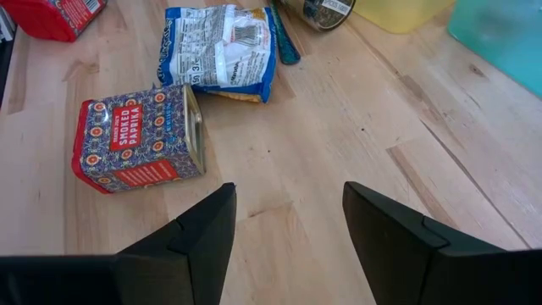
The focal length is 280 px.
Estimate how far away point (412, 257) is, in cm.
6.9
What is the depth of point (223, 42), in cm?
24.7
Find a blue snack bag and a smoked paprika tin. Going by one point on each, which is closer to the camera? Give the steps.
Blue snack bag: at (217, 51), depth ~ 24.1 cm
Smoked paprika tin: at (138, 144), depth ~ 18.7 cm
Comparison: 18.7 < 24.1
Answer: smoked paprika tin
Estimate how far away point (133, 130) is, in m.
0.194
